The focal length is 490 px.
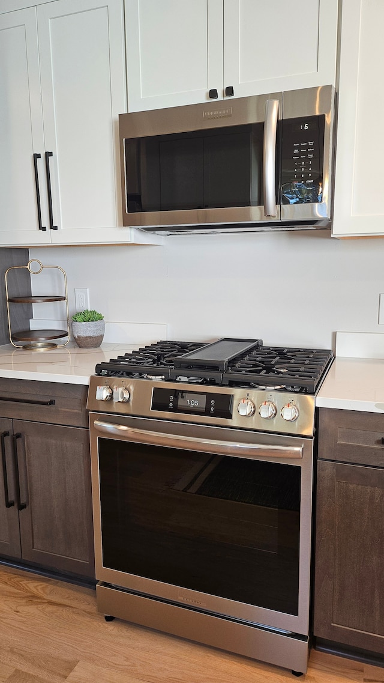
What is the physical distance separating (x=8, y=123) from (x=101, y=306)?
36.0 inches

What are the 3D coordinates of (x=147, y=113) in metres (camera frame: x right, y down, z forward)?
(-0.17, -0.86, 1.86)

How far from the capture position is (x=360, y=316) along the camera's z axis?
2.00m

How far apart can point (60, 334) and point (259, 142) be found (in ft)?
4.17

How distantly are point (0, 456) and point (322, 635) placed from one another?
138 cm

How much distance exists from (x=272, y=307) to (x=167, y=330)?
52cm

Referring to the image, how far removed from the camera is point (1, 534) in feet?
6.89

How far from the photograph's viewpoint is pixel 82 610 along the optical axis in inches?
75.4

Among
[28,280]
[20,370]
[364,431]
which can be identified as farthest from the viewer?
[28,280]

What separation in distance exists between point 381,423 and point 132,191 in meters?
1.24

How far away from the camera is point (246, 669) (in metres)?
1.62

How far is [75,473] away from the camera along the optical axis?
74.2 inches

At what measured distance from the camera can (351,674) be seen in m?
1.58

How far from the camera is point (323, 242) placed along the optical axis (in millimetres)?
2014

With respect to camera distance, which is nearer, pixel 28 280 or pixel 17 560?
pixel 17 560

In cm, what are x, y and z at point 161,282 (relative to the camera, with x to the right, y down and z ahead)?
(-15, -28, 234)

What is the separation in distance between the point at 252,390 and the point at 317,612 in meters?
0.75

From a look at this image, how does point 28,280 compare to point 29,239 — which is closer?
point 29,239

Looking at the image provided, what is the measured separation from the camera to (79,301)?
2.54 m

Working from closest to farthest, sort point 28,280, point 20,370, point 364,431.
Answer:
1. point 364,431
2. point 20,370
3. point 28,280

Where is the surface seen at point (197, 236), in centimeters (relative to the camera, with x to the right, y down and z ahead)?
(2, -47, 222)

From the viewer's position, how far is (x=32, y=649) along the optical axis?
68.1 inches
